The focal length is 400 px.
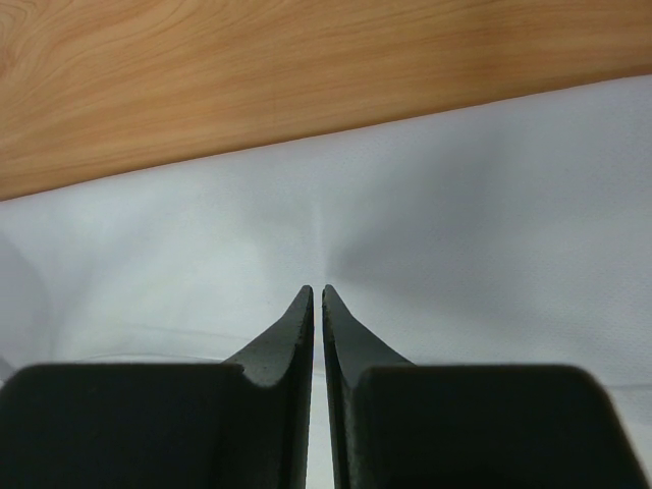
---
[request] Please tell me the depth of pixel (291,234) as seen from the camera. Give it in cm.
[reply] 16.1 cm
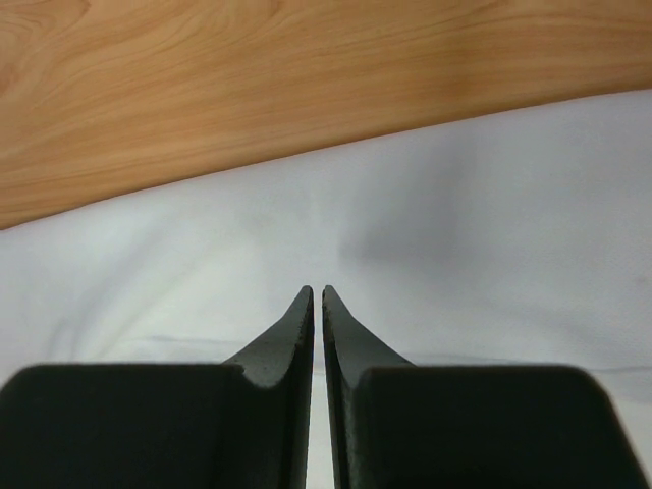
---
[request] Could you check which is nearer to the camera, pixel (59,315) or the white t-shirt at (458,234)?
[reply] the white t-shirt at (458,234)
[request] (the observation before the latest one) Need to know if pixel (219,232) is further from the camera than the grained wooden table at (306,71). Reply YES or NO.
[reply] YES
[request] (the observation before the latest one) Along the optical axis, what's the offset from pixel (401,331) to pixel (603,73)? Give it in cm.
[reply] -5.3 cm
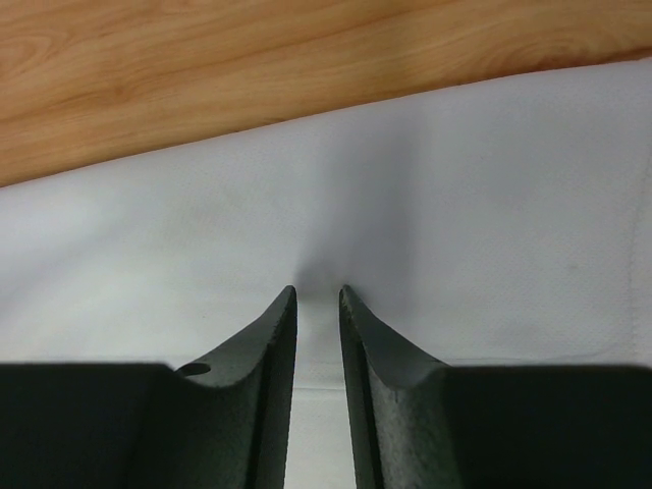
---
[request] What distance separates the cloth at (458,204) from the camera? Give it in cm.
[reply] 13.1 cm
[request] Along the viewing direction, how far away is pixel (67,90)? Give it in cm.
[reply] 14.7 cm
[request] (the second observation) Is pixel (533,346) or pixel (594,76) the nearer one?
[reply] pixel (594,76)
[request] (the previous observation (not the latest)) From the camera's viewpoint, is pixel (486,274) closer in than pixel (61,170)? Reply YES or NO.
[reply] YES
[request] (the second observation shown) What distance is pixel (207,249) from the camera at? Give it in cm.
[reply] 18.8 cm
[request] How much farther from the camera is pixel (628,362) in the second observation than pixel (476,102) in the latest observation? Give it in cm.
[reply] 2.3 cm
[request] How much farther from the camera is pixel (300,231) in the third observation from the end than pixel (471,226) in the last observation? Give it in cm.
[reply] 2.7 cm
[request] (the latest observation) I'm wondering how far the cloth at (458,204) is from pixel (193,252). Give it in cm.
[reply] 10.1 cm
